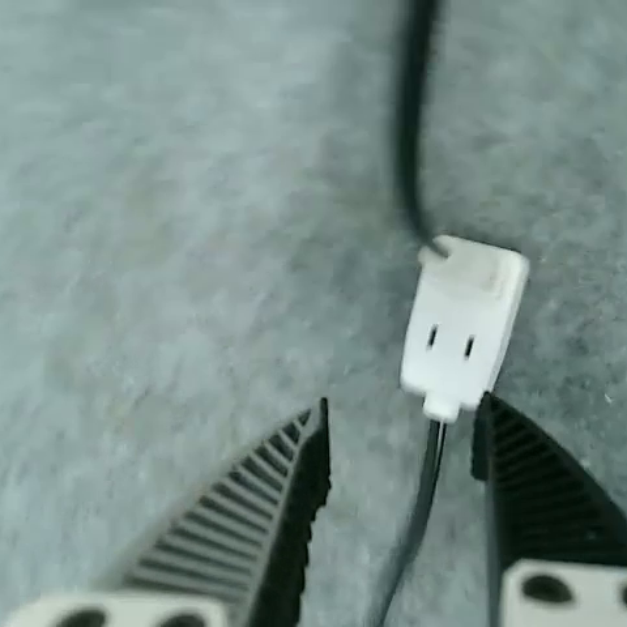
How far should the jaws open to grab the outlet socket? In mm, please. Leave out the unit.
=> 33
How long is the outlet socket? In mm, please. Leave out the unit.
=> 59
